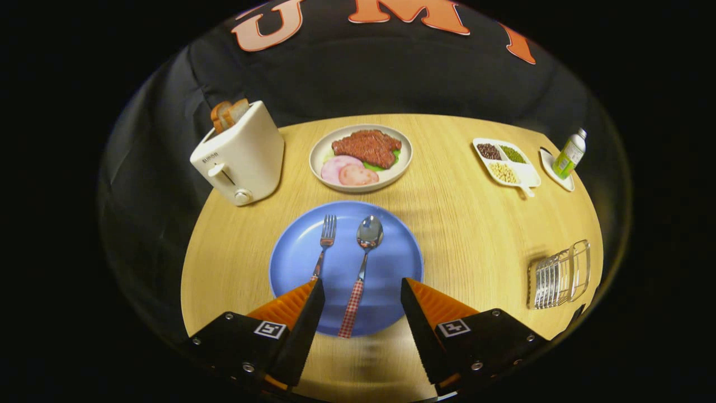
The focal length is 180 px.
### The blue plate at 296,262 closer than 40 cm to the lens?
Yes.

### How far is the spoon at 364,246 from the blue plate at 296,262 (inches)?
~4.1 in.

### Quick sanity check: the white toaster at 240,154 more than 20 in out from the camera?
No.

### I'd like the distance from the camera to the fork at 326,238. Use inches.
~10.3 in.

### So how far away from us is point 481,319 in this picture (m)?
~0.062 m.

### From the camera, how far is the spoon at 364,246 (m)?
~0.244 m.

